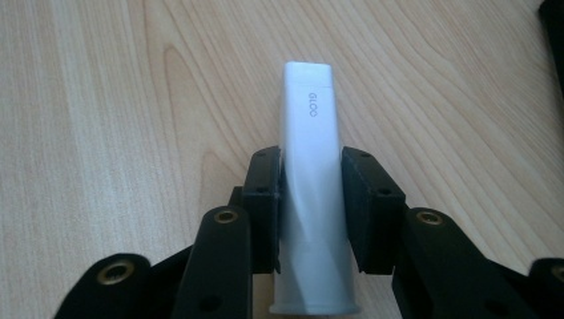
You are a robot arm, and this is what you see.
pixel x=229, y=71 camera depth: 133 mm.
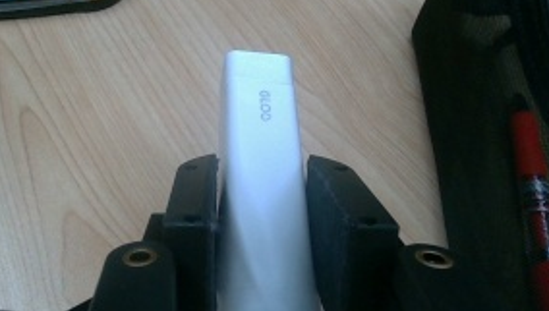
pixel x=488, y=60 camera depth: 170 mm.
